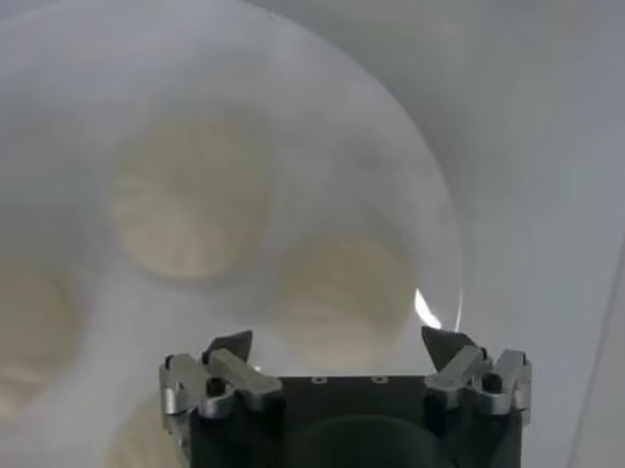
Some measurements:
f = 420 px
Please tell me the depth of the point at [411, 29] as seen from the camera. about 26.5 centimeters
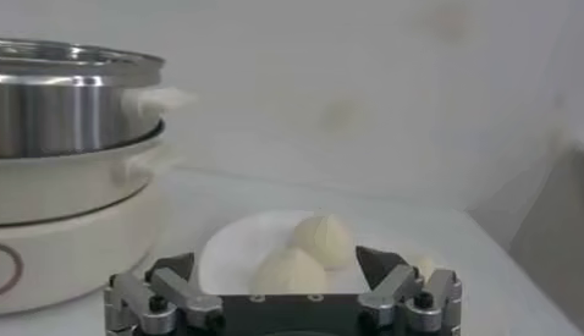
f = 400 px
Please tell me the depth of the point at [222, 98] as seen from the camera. about 71.1 centimeters
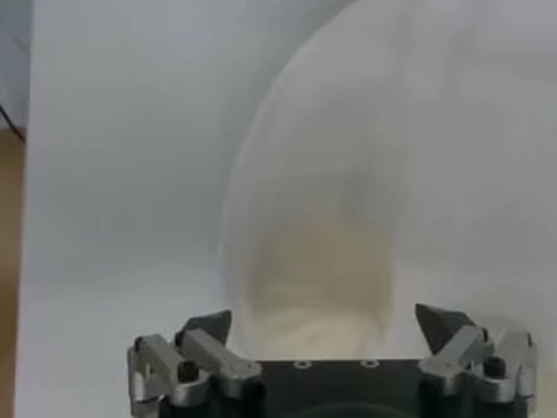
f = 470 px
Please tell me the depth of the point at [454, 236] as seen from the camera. about 26.9 centimeters
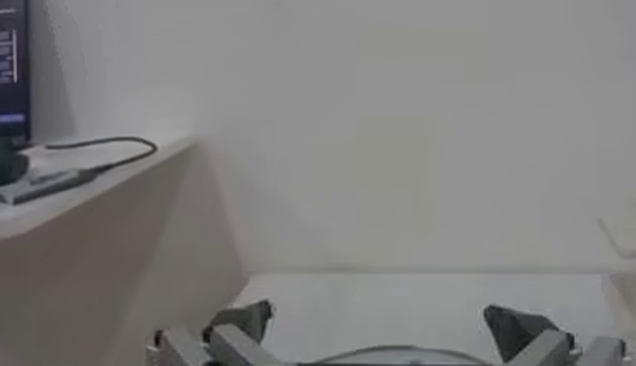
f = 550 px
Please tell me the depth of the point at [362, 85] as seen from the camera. about 69.5 centimeters
